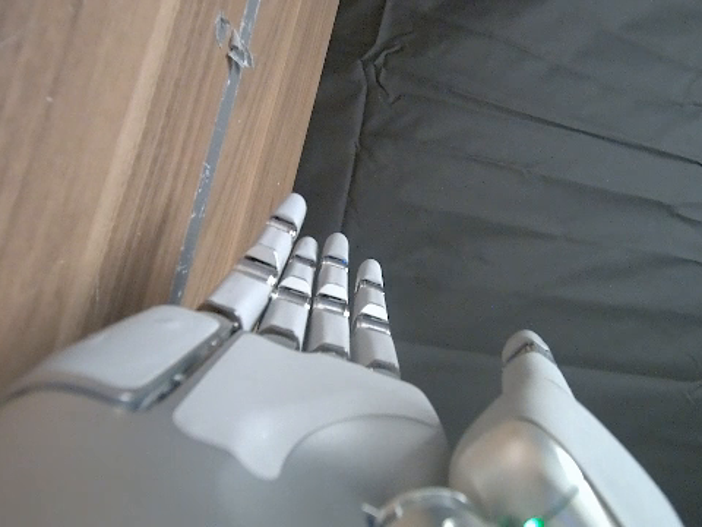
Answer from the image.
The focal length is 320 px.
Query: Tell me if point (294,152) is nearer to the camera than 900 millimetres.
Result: yes
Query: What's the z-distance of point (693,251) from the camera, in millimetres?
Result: Its depth is about 539 millimetres.
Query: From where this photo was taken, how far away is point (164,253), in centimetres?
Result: Roughly 20.5 centimetres.
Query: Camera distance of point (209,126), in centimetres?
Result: Close to 22.4 centimetres.
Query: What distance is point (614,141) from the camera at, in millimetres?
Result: The camera is 543 millimetres from point (614,141).
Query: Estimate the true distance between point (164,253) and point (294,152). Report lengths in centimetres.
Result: The distance is about 29.2 centimetres.
